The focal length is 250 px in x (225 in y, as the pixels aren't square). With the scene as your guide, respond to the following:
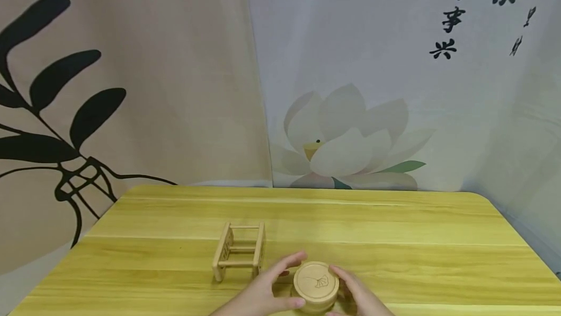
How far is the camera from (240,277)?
19.23 inches

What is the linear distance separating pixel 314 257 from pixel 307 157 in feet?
0.893

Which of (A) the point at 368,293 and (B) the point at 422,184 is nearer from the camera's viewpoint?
(A) the point at 368,293

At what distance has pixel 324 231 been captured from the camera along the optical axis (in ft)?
1.880

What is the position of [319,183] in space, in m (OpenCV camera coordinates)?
(0.112, 0.081, 0.720)

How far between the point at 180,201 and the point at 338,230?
0.412m

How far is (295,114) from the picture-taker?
0.578 metres

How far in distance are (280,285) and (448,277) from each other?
324 mm

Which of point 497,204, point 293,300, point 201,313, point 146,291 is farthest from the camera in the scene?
point 497,204

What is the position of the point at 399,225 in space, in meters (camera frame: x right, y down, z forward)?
(0.281, 0.177, 0.571)

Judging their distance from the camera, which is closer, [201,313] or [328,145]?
[201,313]

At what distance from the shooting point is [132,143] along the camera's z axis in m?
0.654

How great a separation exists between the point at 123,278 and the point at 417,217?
638 mm

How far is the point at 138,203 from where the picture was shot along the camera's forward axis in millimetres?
686

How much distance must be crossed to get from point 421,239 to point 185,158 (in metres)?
0.607

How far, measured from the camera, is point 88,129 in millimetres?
618

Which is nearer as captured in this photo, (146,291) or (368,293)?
(368,293)

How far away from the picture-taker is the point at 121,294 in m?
0.467

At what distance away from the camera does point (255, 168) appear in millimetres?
682

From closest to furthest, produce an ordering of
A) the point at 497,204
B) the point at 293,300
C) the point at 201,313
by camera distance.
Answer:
the point at 293,300, the point at 201,313, the point at 497,204

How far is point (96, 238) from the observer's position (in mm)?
585

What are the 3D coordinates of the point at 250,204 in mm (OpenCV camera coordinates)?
(-75, 132, 653)

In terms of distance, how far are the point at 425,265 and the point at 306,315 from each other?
0.873 feet
